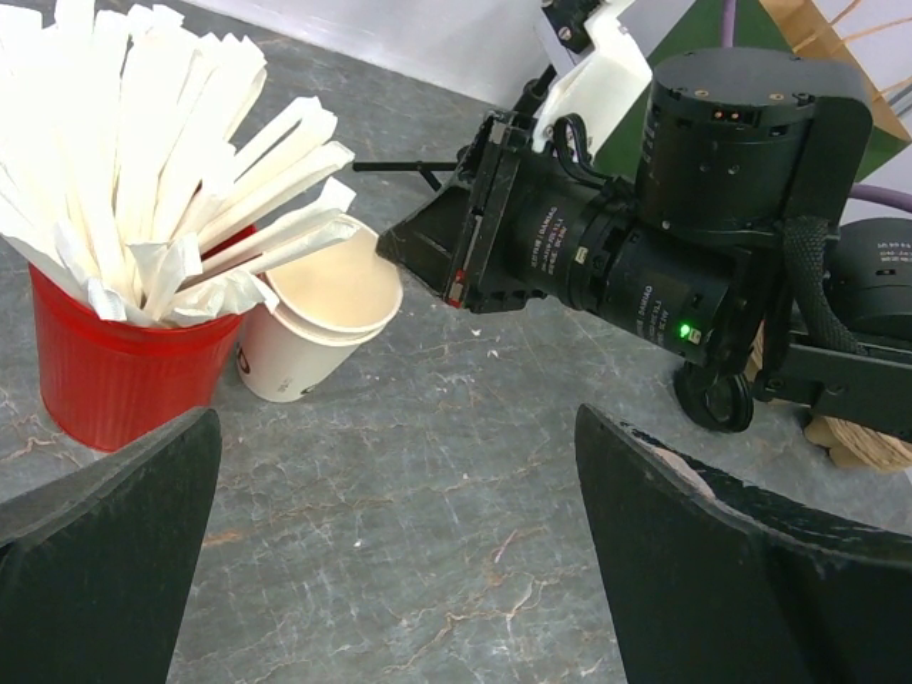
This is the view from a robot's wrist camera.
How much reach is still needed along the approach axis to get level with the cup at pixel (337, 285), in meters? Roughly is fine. About 0.20 m
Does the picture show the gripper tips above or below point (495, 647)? Above
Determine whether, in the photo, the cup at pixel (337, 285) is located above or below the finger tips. Above
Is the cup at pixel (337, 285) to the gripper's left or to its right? Left
